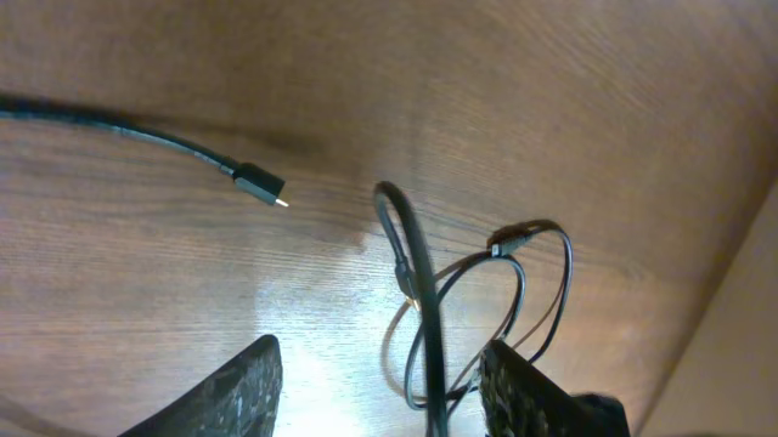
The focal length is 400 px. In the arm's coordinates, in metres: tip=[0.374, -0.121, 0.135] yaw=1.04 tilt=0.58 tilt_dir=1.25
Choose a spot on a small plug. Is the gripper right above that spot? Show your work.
Small plug: pixel (258, 182)
Going straight down, the gripper lands at: (243, 203)
Error right in the picture ≈ 0.005 m
Error up in the picture ≈ 0.015 m
Picture right, in the arm's axes = (cos(yaw), sin(yaw)) = (cos(1.04), sin(1.04)) = (0.506, 0.862)
Picture up, in the arm's axes = (-sin(yaw), cos(yaw)) = (-0.862, 0.506)
Move = error right * picture right + error up * picture up = 0.005 * (0.506, 0.862) + 0.015 * (-0.862, 0.506) = (-0.010, 0.012) m
Target = tip + move = (0.374, -0.121) + (-0.010, 0.012) = (0.364, -0.109) m
Length of the move = sqrt((-0.010)^2 + 0.012^2) = 0.016 m
Lined up (within 0.02 m)? 0.016 < 0.02, so yes
